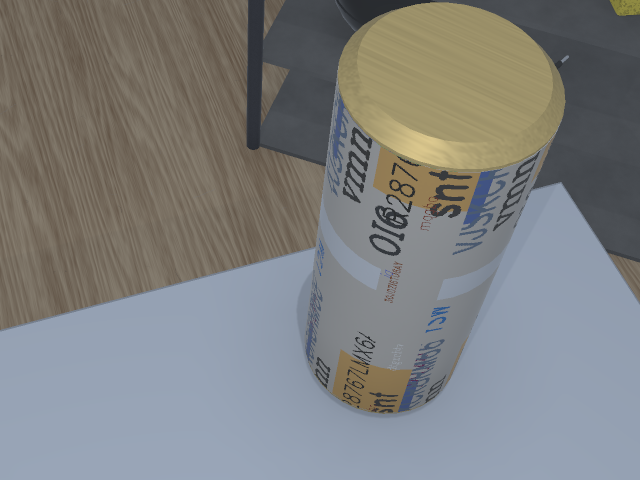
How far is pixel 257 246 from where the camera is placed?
1162 mm

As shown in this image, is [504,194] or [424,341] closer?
[504,194]

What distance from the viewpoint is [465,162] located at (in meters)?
0.193

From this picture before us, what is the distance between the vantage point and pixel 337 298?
254mm

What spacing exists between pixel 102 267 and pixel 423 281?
945 millimetres

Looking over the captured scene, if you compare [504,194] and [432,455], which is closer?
[504,194]

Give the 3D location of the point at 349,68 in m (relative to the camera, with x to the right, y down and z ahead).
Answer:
(0.007, -0.039, 0.204)

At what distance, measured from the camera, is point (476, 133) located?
19.4 cm

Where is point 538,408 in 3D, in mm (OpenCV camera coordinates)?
(74, 57, 305)

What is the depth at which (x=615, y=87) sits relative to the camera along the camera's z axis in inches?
44.80

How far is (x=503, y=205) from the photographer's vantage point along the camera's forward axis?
209 millimetres

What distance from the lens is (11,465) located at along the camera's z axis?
280 mm

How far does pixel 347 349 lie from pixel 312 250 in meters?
0.073

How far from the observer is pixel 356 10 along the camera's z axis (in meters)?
1.169

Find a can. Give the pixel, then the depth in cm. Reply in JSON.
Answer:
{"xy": [422, 195], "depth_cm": 20.2}

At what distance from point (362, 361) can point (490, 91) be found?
0.332ft

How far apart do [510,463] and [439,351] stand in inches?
2.19

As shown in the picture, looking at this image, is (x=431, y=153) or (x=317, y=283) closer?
(x=431, y=153)
